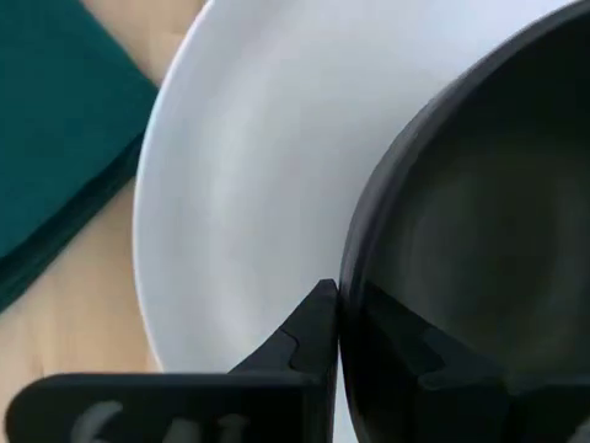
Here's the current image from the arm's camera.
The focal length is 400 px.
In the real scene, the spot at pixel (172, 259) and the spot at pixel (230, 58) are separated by 0.069 m, point to point.
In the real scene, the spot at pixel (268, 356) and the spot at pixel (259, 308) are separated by 0.095 m, point to point.
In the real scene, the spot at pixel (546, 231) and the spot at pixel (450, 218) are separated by 0.034 m, point to point.
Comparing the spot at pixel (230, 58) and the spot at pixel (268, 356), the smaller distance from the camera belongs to the spot at pixel (268, 356).
